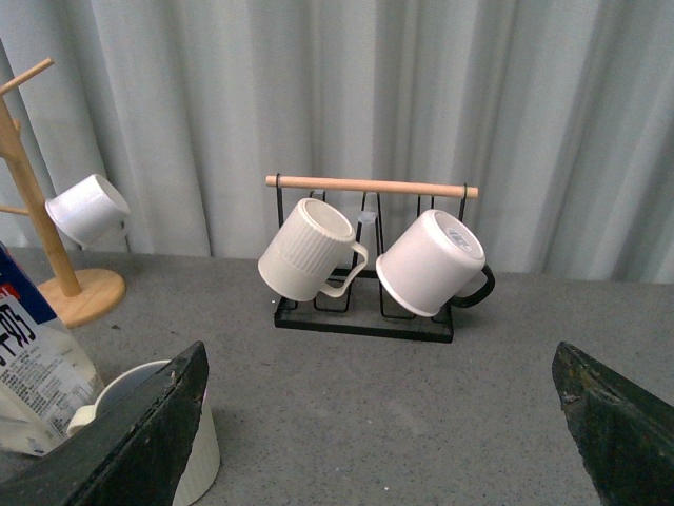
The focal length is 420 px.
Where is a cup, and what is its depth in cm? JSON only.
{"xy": [317, 234], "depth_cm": 44.4}
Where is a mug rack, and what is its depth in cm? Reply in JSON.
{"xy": [365, 311], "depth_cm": 56.4}
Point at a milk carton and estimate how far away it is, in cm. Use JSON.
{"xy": [50, 378], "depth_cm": 33.3}
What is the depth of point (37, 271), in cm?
64.9
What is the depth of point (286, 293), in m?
0.484
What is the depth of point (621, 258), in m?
0.644
